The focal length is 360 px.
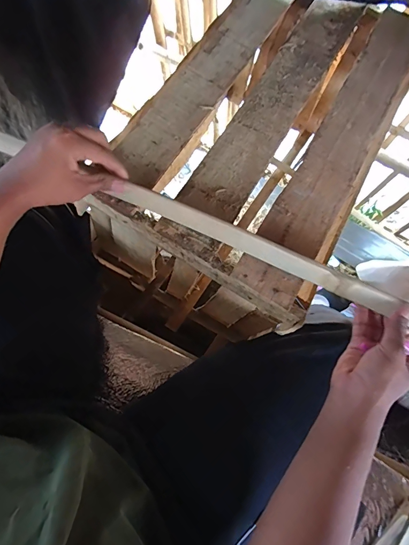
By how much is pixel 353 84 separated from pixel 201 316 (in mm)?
491

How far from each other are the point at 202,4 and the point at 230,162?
0.666 m

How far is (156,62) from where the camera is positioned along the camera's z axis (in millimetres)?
1124

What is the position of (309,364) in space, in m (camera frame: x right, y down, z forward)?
(0.144, 0.127, 0.496)

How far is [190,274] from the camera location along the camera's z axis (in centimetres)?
58.8

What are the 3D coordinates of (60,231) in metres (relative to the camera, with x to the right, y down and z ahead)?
(-0.239, -0.069, 0.596)

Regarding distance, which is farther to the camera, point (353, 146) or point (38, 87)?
point (38, 87)

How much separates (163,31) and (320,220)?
83.3 centimetres

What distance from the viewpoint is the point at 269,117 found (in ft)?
1.802

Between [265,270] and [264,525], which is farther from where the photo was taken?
[265,270]

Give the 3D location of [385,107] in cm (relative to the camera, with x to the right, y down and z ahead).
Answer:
(29.1, -26.4, 56.7)

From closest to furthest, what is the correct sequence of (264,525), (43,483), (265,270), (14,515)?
(14,515)
(43,483)
(264,525)
(265,270)

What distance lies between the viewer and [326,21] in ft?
2.000

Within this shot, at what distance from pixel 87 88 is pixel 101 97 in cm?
3.9

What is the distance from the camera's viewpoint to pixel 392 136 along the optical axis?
0.991 m

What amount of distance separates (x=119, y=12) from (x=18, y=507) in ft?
2.880

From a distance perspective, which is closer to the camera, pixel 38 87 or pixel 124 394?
pixel 124 394

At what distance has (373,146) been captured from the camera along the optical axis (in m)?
0.558

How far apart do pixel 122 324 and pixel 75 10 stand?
2.310 feet

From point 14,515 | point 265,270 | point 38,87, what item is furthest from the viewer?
point 38,87

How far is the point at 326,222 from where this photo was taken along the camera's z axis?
48.9 cm

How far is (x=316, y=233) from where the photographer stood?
480 millimetres

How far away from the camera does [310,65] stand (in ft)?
1.887
